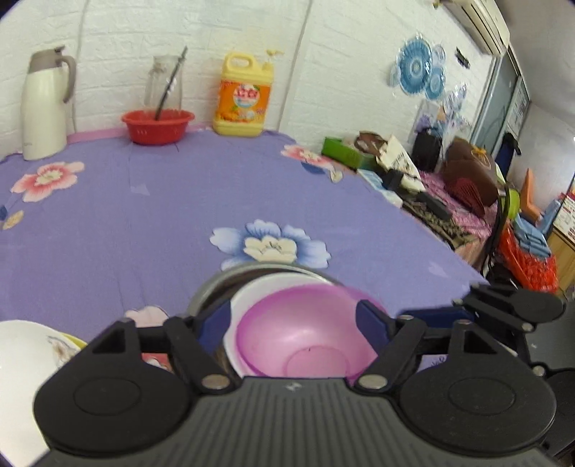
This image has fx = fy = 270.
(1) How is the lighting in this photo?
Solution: Bright and fairly even.
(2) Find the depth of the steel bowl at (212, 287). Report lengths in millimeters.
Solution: 181 millimeters
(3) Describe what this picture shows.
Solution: A black gripper is at a table with a purple floral cloth, near a pink cup or bowl nested in other bowls, with a jug, a red bowl and a yellow container at the back and clutter to the right.
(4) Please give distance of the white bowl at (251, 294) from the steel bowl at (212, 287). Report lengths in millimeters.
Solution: 29 millimeters
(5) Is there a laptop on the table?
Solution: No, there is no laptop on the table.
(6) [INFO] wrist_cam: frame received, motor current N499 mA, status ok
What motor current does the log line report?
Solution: The log line reports a motor current of N499 mA.
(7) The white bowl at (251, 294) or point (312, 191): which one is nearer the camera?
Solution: the white bowl at (251, 294)
